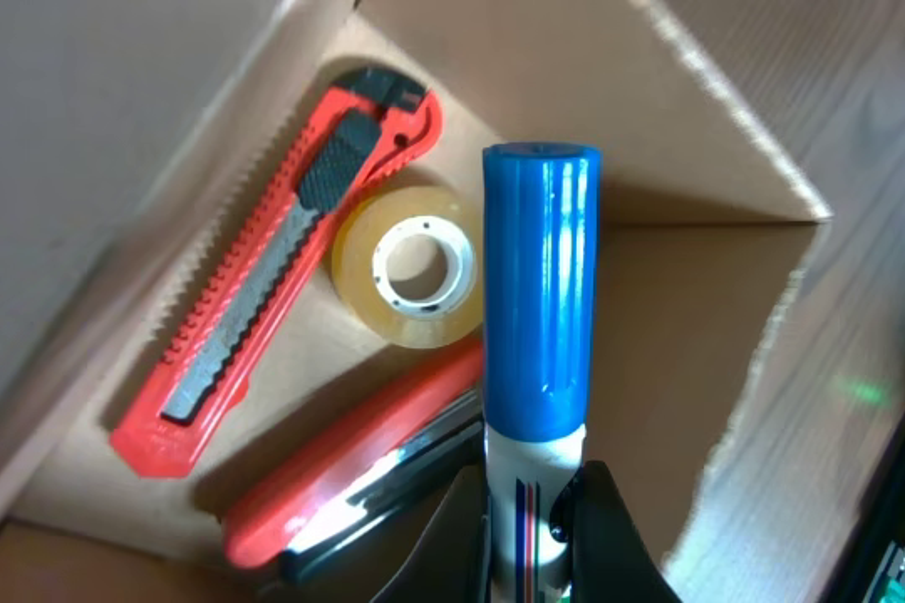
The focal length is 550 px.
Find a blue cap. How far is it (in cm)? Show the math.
Pixel: (540, 175)
Edges: (485, 292), (594, 292)
Span in pixels = 594 - 485 = 109 px
Real span: about 1.4 cm
Depth = focal length * real span / span in pixels = 550 * 1.4 / 109 = 7.1 cm
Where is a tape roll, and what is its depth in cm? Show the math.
Pixel: (421, 215)
Edges: (407, 188), (407, 345)
Span in pixels = 345 - 188 = 157 px
Real span: about 5.2 cm
Depth = focal length * real span / span in pixels = 550 * 5.2 / 157 = 18.2 cm
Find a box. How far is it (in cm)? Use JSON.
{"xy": [589, 72], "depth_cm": 14.3}
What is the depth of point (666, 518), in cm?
14.5
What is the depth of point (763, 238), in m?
0.166
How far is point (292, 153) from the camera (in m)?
0.169
